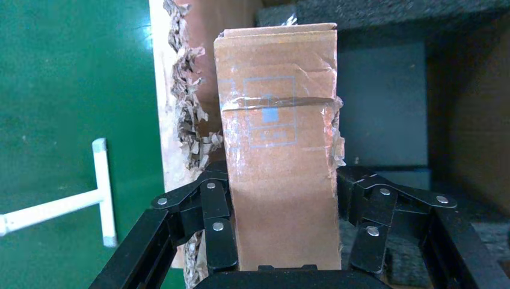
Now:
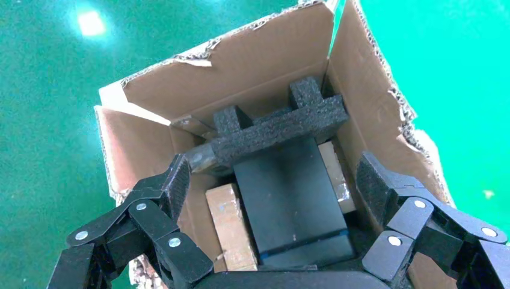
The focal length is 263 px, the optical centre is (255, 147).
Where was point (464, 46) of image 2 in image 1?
out of view
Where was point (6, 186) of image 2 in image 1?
[37, 24]
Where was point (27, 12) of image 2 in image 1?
out of view
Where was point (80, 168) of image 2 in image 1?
[120, 18]
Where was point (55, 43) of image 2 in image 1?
out of view
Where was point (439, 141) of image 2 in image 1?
out of view
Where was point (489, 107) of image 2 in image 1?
out of view
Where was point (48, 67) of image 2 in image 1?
out of view
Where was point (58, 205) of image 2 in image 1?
[92, 59]
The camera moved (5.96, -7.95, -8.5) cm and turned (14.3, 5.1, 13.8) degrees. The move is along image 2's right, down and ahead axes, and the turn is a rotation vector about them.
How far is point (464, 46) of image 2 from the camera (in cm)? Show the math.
Same point in image 1: out of view, so can't triangulate
Depth by eye ≈ 40.5 cm
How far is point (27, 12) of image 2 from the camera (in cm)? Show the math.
Same point in image 1: out of view, so can't triangulate
Depth by eye ≈ 55.0 cm
